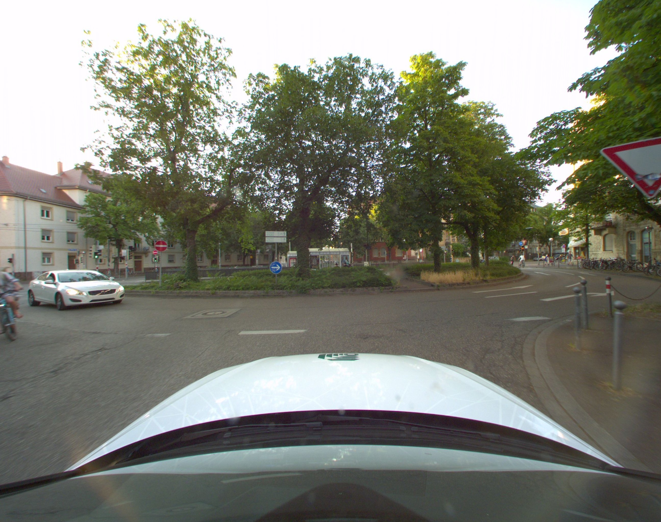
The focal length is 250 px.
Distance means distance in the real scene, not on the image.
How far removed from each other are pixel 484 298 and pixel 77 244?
169 feet

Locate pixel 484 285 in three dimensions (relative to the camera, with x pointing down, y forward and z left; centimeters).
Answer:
(141, 1344, -811)

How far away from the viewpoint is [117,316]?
761cm

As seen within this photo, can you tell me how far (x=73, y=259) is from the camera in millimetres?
36831

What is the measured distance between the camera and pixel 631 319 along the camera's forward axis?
560 centimetres

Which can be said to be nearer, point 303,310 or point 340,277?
point 303,310

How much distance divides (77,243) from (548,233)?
102677mm

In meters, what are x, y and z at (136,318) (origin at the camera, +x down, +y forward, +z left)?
(1.70, 7.24, 5.82)

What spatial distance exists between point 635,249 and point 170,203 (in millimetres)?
41460

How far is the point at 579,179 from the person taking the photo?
201 inches

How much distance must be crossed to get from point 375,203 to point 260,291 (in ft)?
23.6

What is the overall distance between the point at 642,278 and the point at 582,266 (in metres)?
12.8

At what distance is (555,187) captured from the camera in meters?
5.91

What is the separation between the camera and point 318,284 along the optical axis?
11859mm

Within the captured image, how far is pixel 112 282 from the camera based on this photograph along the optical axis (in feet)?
34.2

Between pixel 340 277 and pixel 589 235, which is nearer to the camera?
pixel 340 277

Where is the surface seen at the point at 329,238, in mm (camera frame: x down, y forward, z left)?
(-1444, 17385, 366)

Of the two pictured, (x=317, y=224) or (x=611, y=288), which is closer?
(x=611, y=288)

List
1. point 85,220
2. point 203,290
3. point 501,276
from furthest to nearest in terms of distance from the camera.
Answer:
point 85,220 → point 501,276 → point 203,290

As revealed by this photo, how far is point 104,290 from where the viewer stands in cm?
988

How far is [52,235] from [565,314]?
170 feet

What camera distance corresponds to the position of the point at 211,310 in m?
8.25

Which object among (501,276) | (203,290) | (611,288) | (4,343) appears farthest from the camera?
(501,276)
